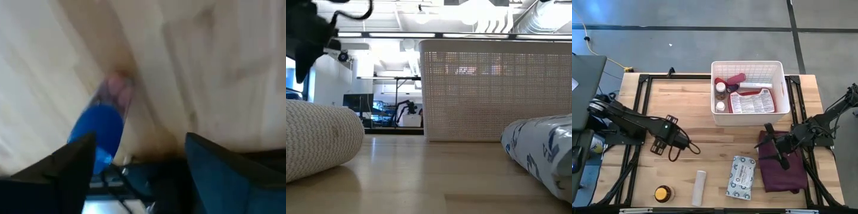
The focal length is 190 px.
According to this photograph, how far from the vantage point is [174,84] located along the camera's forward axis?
21.1 cm

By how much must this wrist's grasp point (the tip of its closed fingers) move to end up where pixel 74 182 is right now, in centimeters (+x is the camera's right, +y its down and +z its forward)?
(-2.7, 0.9, -3.8)

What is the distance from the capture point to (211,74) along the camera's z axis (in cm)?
20.1

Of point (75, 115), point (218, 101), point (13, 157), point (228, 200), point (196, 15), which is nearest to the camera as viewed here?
point (228, 200)

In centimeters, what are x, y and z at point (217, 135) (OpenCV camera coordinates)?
(9.2, 3.5, 24.6)

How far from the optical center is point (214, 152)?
8.2 cm

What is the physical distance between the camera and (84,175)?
82 mm

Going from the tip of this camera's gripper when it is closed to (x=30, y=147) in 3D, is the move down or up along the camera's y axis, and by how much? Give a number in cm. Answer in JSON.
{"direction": "down", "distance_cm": 4.8}

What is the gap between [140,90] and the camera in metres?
0.221

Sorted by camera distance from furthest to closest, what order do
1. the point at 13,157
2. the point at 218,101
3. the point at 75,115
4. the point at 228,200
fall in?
the point at 13,157 > the point at 75,115 > the point at 218,101 > the point at 228,200

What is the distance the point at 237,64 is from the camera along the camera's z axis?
192mm

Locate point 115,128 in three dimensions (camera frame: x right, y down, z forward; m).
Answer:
(-0.022, 0.017, 0.151)

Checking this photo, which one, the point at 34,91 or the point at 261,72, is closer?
the point at 261,72

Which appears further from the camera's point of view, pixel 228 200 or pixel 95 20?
pixel 95 20

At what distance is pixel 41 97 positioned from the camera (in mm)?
243

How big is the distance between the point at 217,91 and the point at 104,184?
241 millimetres

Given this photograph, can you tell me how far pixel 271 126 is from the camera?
22.9 centimetres

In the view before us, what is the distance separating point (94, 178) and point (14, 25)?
0.827ft

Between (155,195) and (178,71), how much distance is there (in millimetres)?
175

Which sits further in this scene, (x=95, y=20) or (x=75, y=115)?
(x=75, y=115)

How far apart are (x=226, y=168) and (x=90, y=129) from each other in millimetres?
100

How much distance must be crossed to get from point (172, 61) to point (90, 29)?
0.087 m

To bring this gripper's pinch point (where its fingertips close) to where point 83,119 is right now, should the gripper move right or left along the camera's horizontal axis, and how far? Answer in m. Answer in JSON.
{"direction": "left", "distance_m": 0.048}

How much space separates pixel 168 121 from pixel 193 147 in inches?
5.66

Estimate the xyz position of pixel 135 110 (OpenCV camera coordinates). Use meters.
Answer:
(-0.009, 0.004, 0.238)

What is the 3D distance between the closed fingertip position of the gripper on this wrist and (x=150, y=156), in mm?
184

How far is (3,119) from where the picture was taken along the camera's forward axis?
27.8cm
